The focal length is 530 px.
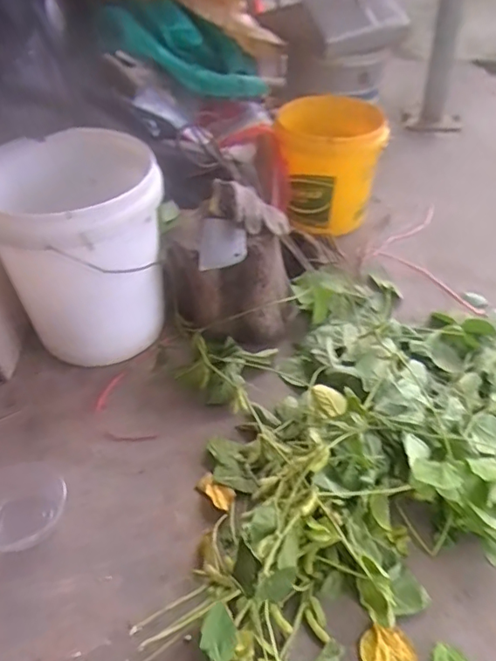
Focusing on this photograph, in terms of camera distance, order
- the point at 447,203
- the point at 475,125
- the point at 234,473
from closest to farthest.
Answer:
the point at 234,473 < the point at 447,203 < the point at 475,125

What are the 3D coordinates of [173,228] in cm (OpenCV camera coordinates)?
(-14.7, -20.0, 103.6)

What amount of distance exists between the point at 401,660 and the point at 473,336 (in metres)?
0.633

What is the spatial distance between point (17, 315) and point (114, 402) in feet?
0.833

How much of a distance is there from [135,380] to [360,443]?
46.3 cm

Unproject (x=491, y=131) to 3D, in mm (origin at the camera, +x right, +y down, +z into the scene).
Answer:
(856, -702, 1856)

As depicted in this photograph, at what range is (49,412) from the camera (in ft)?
3.172

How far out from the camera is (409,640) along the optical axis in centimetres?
70.4

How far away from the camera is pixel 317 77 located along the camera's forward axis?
140.6cm

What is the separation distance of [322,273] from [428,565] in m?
0.689

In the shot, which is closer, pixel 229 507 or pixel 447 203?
pixel 229 507

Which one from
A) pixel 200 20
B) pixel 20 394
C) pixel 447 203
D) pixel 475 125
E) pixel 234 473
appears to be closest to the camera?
pixel 234 473

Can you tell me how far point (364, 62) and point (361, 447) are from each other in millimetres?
1081

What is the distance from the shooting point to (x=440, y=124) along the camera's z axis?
1.866 m

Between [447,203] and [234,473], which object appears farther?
[447,203]

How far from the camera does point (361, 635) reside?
0.710 meters

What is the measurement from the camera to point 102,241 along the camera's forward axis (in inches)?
32.86

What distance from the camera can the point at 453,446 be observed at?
827 millimetres

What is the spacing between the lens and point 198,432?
3.084 feet

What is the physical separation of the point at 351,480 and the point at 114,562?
374mm

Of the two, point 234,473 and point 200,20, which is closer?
point 234,473

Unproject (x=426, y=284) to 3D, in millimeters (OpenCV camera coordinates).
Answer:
(415, -106, 1226)

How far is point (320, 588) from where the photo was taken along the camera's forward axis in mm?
748
